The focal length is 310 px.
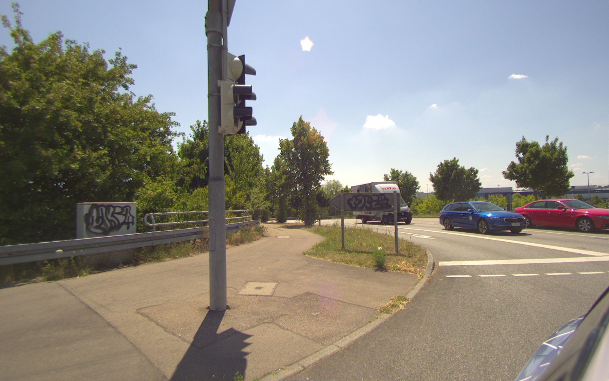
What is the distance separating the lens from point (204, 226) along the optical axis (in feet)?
29.5

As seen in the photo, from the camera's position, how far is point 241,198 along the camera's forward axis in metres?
15.1

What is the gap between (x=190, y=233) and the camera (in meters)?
8.59

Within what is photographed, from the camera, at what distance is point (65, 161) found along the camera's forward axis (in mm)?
6799

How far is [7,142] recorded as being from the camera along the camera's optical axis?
6.64 m

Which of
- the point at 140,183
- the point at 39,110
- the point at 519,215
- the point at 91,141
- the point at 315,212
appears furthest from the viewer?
the point at 315,212

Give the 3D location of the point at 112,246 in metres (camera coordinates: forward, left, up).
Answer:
(6.62, 3.95, -1.21)

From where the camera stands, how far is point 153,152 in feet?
31.8

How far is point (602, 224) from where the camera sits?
1273 centimetres

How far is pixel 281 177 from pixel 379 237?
49.9 ft

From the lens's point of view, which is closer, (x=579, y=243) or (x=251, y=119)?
(x=251, y=119)

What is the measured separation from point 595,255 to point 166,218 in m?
10.9

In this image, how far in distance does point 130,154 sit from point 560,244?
1326 centimetres

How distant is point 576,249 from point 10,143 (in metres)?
14.3

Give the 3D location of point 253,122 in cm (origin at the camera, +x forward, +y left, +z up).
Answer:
(474, 70, 93)

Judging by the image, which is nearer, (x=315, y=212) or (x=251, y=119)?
(x=251, y=119)

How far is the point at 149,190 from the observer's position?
7881 mm

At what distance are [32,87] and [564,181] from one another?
50656 mm

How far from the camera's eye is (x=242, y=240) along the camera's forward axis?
10.5 meters

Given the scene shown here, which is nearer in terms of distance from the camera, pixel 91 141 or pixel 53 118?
pixel 53 118

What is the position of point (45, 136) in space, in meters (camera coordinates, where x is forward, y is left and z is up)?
(6.72, 5.45, 1.03)

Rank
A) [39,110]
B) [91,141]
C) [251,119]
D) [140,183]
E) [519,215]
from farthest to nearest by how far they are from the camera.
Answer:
[519,215]
[140,183]
[91,141]
[39,110]
[251,119]

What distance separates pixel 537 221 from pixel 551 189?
32.5 metres
